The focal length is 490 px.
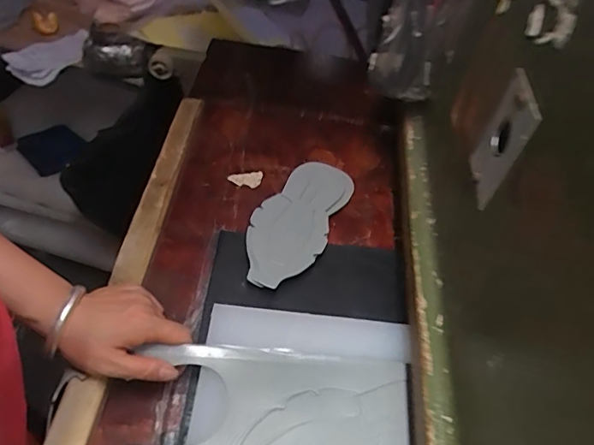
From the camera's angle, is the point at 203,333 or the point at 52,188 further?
the point at 52,188

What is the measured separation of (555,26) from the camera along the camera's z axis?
0.309m

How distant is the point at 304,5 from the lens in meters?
0.846

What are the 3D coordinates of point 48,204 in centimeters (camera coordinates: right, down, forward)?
(-68.0, -4.8, 134.1)

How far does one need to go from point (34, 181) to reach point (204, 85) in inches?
32.78

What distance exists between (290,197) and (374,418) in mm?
284

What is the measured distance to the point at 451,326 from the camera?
0.421 metres

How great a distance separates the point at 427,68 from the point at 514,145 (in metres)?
0.256

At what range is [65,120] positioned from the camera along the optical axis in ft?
4.320

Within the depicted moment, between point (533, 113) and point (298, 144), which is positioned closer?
point (533, 113)

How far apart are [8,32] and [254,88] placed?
0.723 meters

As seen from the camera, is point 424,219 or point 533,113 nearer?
point 533,113

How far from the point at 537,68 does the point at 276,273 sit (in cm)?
31.0

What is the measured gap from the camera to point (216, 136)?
2.228ft

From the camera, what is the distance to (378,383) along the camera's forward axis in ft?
1.467

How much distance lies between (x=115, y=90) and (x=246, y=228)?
33.20 inches

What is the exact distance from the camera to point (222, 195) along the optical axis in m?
0.610

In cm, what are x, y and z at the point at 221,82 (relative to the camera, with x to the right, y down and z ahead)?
(-11.7, -21.5, 75.4)

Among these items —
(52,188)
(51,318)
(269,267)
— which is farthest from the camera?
(52,188)

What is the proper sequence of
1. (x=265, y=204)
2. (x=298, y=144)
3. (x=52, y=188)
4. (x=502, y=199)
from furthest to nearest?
(x=52, y=188) → (x=298, y=144) → (x=265, y=204) → (x=502, y=199)

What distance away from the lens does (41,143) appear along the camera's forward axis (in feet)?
4.405

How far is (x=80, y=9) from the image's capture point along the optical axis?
1.166 meters

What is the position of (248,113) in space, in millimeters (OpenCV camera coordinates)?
(-71, -160, 719)
